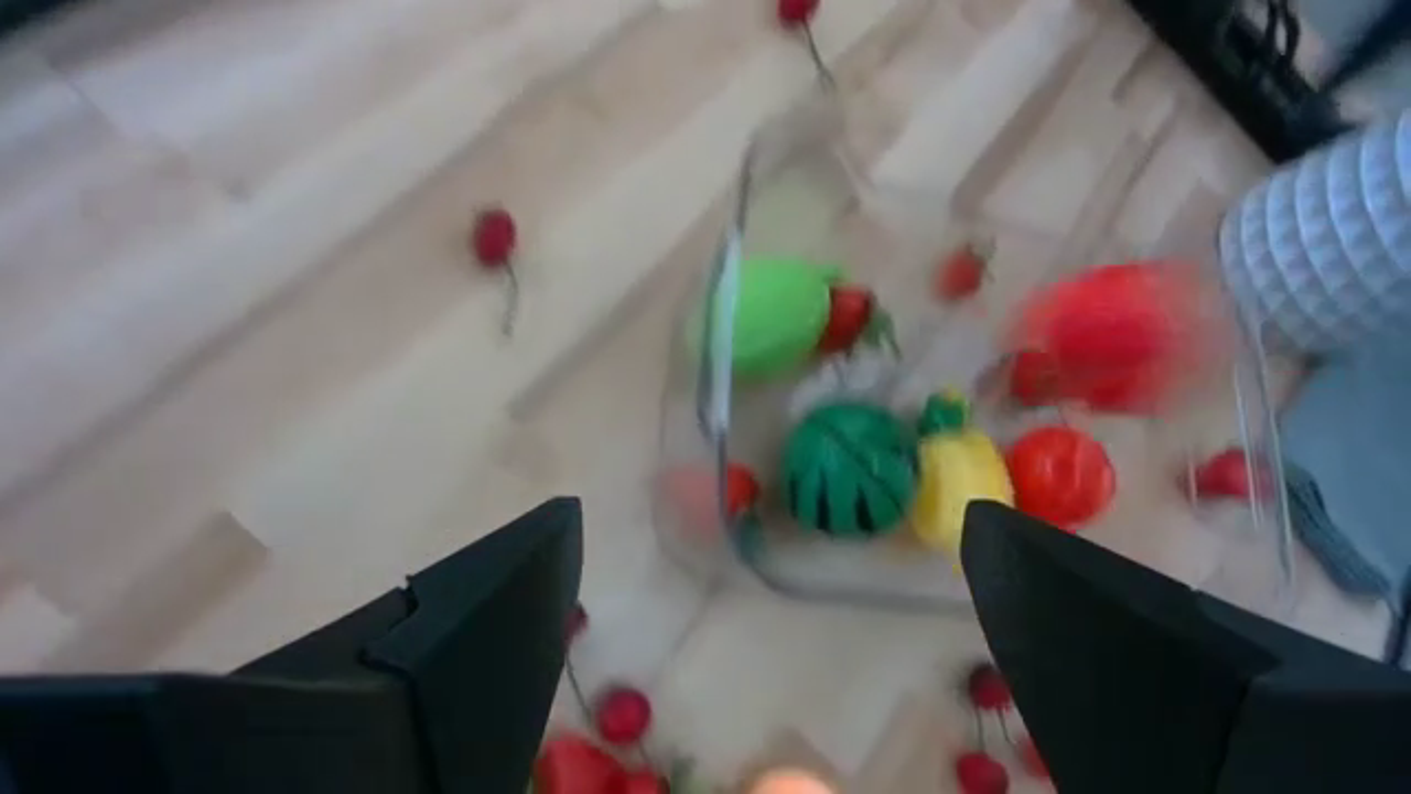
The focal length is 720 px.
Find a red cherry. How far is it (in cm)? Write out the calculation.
Location: (625, 706)
Endpoints: (594, 715), (651, 715)
Apparent span = 651 - 594 = 57 px
Actual span ~ 2.3 cm
Depth = focal length * actual span / apparent span = 720 * 2.3 / 57 = 29.1 cm
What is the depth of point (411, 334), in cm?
29.3
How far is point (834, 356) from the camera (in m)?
0.361
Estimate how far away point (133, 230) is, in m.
0.266
